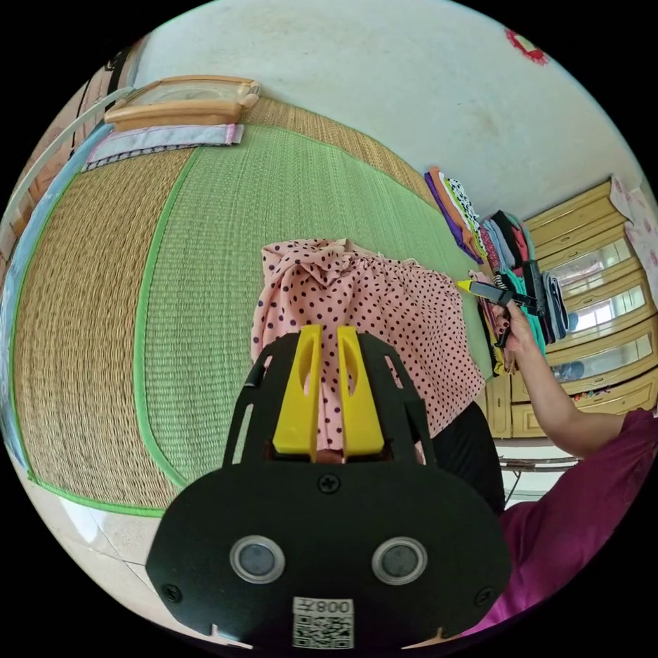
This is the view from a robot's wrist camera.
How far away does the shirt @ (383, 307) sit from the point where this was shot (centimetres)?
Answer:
Approximately 40.2 centimeters
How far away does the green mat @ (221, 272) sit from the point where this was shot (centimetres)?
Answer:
Approximately 27.7 centimeters
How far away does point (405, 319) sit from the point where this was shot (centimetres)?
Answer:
Approximately 42.5 centimeters
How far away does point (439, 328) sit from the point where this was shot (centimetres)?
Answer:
Approximately 49.2 centimeters
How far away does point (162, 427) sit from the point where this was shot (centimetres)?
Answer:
Approximately 18.1 centimeters
